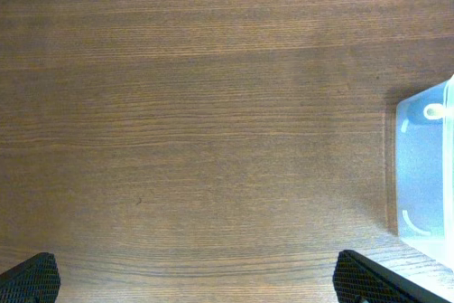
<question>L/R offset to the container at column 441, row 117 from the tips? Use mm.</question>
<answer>208mm right.</answer>
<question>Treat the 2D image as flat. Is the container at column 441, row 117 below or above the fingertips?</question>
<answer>Above.</answer>
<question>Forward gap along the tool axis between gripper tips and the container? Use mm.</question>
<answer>170mm.</answer>
